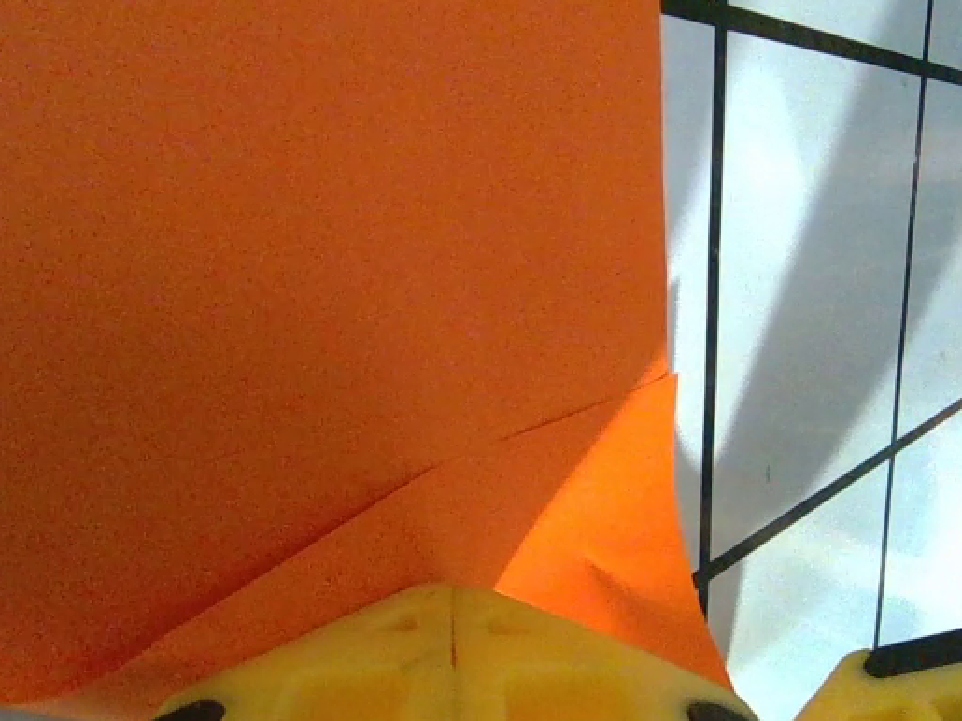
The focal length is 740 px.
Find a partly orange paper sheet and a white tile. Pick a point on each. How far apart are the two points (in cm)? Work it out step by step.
Partly orange paper sheet: pixel (251, 256), depth ≈ 7.2 cm
White tile: pixel (819, 126), depth ≈ 14.9 cm
Difference in the image plane ≈ 10.3 cm
Depth difference = 14.9 - 7.2 = 7.7 cm
Total distance = sqrt(difference in the image plane^2 + depth difference^2) = sqrt(10.3^2 + 7.7^2) = 12.9 cm
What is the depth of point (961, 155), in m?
0.21
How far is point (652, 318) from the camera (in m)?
0.12
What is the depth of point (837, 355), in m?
0.17
